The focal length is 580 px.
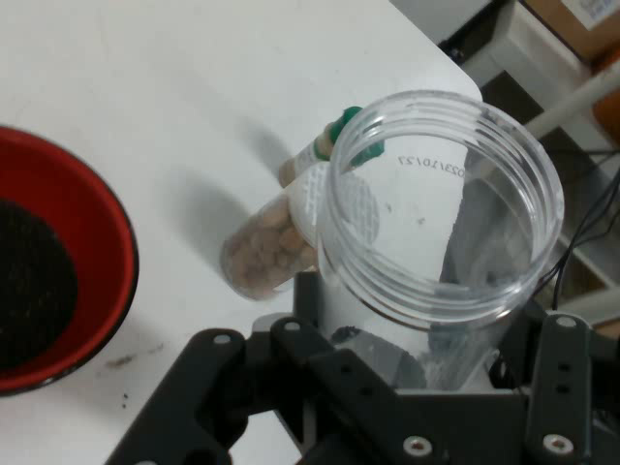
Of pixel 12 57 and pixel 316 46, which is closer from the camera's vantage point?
pixel 12 57

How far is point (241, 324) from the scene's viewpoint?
44.8cm

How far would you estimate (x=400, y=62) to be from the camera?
71.6cm

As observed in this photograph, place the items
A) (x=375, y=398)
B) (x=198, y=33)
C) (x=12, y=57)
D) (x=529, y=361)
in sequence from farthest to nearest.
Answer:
(x=198, y=33)
(x=12, y=57)
(x=529, y=361)
(x=375, y=398)

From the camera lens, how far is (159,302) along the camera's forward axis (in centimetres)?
41.9

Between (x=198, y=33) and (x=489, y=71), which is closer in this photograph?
(x=198, y=33)

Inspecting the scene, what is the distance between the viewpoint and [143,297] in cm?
41.4

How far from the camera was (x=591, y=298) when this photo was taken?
82.8cm

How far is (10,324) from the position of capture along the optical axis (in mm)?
327

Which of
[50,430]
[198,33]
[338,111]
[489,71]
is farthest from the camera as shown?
[489,71]

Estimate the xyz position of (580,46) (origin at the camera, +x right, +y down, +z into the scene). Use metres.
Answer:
(0.562, -0.387, 1.231)

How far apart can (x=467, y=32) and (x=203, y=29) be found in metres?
0.517

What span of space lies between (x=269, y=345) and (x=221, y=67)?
17.48 inches

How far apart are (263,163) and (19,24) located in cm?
21.7

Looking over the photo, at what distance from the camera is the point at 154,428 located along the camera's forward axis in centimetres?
10.5

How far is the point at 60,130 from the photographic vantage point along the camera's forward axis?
1.409 ft

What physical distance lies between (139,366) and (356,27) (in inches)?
18.75

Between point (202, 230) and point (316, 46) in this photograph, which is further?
point (316, 46)

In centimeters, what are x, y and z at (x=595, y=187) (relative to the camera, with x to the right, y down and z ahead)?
(71.9, -11.2, 149.6)

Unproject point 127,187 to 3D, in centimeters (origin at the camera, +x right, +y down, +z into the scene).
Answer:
(-13.8, -3.3, 44.1)

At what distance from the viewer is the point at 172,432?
104mm

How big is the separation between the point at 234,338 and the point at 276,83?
470mm

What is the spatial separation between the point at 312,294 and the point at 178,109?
1.201 feet
